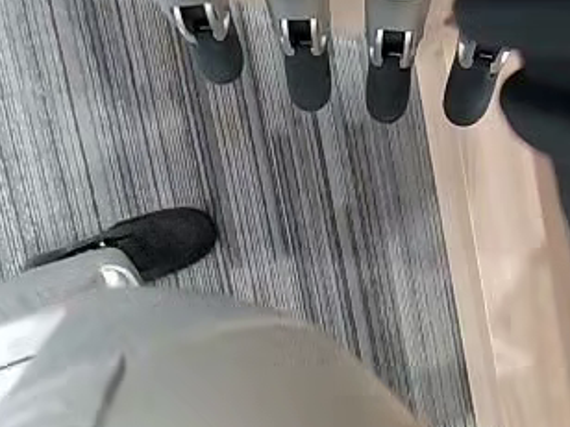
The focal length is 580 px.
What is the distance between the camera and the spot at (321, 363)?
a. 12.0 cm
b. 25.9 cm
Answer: a
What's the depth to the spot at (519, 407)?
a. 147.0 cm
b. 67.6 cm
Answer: b
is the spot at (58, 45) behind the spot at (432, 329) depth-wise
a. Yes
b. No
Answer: b
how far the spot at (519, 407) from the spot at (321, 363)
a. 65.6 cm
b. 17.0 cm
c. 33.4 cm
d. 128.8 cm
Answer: a
